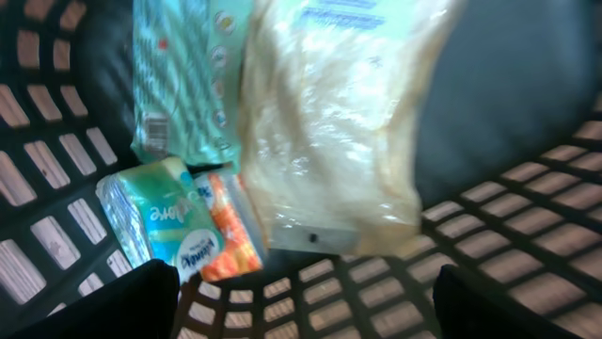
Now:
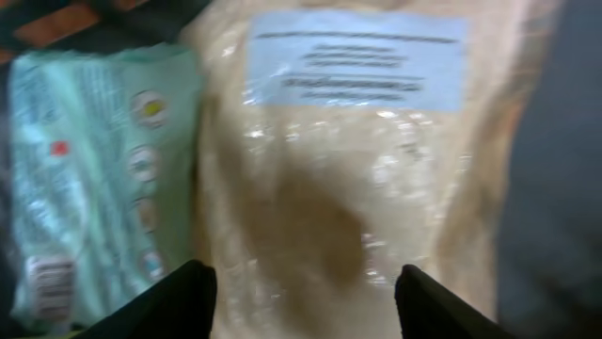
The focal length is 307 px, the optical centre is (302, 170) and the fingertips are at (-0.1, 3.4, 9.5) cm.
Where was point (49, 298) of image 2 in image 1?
[153, 139]
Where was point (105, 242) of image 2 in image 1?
[190, 106]
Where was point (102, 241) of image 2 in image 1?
[188, 105]
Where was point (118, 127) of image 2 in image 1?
[206, 32]
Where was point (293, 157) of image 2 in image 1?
[305, 60]
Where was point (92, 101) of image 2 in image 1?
[189, 14]
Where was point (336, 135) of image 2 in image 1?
[331, 48]
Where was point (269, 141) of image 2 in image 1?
[292, 49]
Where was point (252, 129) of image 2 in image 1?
[282, 41]
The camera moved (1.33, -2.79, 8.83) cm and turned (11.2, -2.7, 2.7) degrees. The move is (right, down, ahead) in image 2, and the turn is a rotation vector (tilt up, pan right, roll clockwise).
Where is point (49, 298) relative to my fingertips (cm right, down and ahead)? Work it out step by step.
In image 1: (153, 139)
Lens distortion: small
Corrected for the turn = (153, 139) rotated by (-11.2, 2.7, -2.7) degrees = (170, 206)
Shift in x = 170 − 49 = 121 px
Pixels from centre = 170 − 302 = -132 px
Depth = (focal length × move right − pixels from centre × move ahead) / shift = (307 × 1.33 − (-132) × 8.83) / 121 = (408.31 − (-1165.56)) / 121 = 1573.87 / 121 = 13.0 cm
Right of the camera ≈ -10.9 cm
Down from the camera ≈ 5.6 cm
From the fingertips = (right, down, depth) − fingertips = (-10.9, 5.6, 13.0) − (-0.1, 3.4, 9.5) = (-10.8, 2.2, 3.5) cm
Between the fingers? no
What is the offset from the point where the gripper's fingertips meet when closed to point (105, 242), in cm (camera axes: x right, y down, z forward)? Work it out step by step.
In image 1: (190, 106)
Lens distortion: small
Corrected for the turn = (190, 106) rotated by (-11.2, 2.7, -2.7) degrees = (207, 172)
Shift in x = 207 − 105 = 102 px
Pixels from centre = 207 − 302 = -95 px
Depth = (focal length × move right − pixels from centre × move ahead) / shift = (307 × 1.33 − (-95) × 8.83) / 102 = (408.31 − (-838.85)) / 102 = 1247.16 / 102 = 12.2 cm
Right of the camera = (x − centre x) × depth / focal length = (105 − 302) × 12.2 / 307 = -7.8 cm
Down from the camera = (y − centre y) × depth / focal length = (242 − 170) × 12.2 / 307 = 2.9 cm
From the fingertips = (right, down, depth) − fingertips = (-7.8, 2.9, 12.2) − (-0.1, 3.4, 9.5) = (-7.7, -0.5, 2.7) cm
Between the fingers? no
